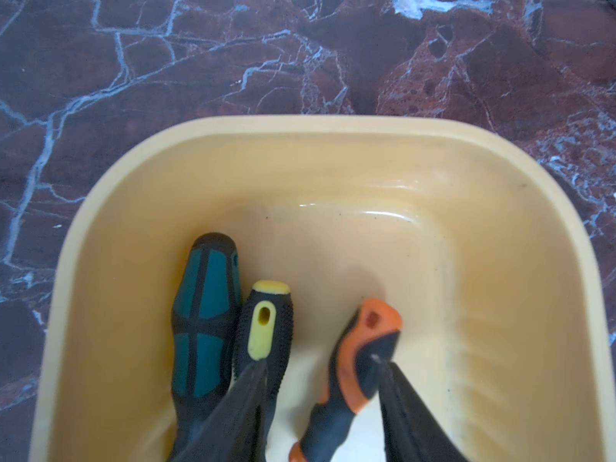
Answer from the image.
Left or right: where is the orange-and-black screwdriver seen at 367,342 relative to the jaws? Right
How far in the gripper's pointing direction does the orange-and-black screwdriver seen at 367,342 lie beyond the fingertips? 0.017 m
